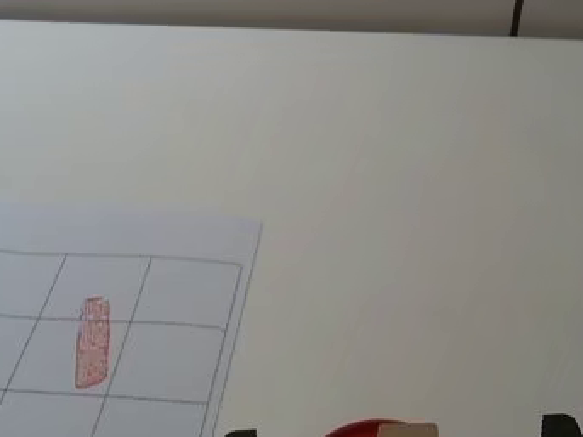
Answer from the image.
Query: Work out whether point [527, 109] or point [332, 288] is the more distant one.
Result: point [527, 109]
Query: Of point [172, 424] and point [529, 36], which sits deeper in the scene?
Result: point [529, 36]
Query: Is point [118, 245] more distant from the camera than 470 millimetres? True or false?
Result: false
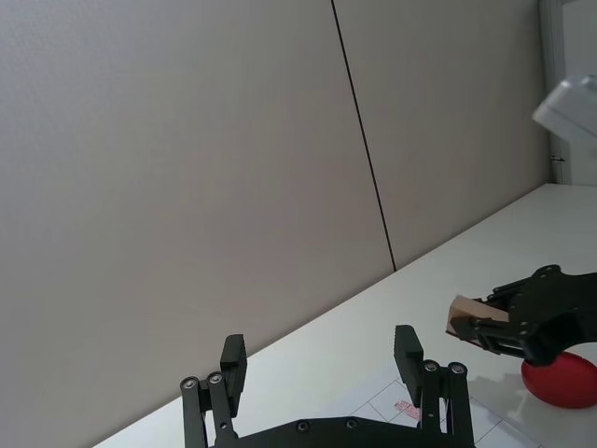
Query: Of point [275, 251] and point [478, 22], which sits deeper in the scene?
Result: point [478, 22]
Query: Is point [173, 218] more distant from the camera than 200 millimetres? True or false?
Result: true
